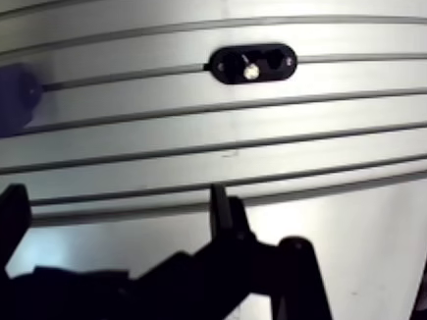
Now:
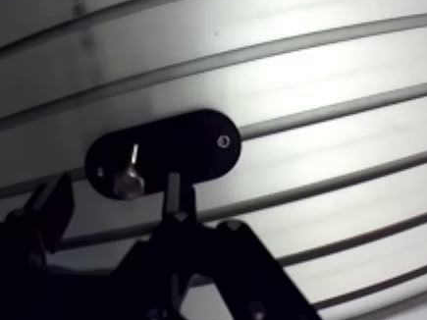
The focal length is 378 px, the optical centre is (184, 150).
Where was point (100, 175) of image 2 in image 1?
[220, 68]
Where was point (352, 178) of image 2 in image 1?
[348, 96]
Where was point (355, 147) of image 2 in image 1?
[352, 79]
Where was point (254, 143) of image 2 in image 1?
[301, 66]
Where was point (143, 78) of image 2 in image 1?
[249, 20]
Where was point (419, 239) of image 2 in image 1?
[381, 141]
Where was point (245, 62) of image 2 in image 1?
[304, 23]
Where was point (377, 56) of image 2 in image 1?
[369, 33]
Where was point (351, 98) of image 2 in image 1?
[353, 52]
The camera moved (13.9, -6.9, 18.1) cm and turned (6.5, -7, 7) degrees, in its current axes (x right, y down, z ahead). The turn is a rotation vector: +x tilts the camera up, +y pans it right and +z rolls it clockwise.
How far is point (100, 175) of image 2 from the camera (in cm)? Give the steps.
In image 1: (220, 68)
Lens distortion: small
Without the rotation = (220, 68) rotated by (-6.5, 7, -7) degrees = (258, 104)
Parallax in x = 258 - 100 = 158 px
Pixels from centre = 258 - 184 = 74 px
Depth = (focal length * move right - pixels from centre * move ahead) / parallax = (378 * 13.9 - 74 * 18.1) / 158 = (5254.2 - 1339.4) / 158 = 3914.8 / 158 = 24.8 cm
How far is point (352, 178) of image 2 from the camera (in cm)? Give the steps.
In image 1: (348, 96)
Lens distortion: too large to triangulate
Depth ≈ 25.3 cm
